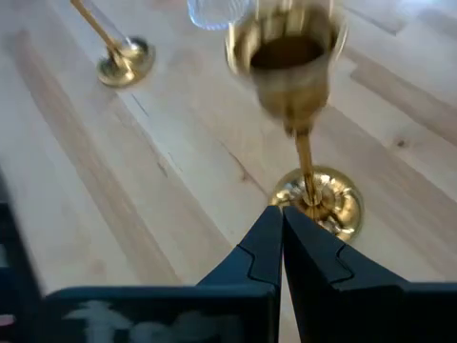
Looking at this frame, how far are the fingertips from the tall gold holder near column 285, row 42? About 65 mm
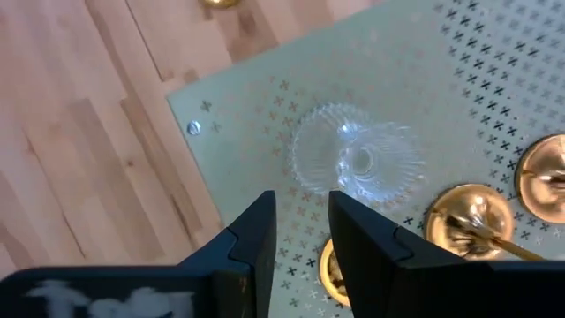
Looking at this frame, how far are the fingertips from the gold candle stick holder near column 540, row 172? About 208 mm
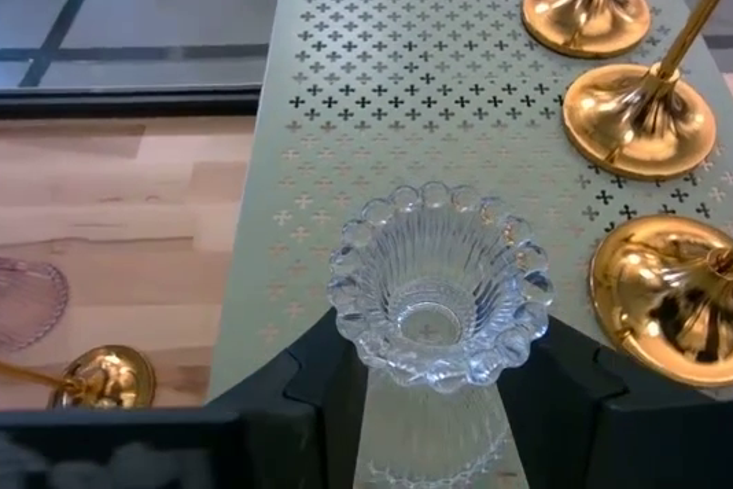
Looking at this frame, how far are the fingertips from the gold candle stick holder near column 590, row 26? About 199 mm
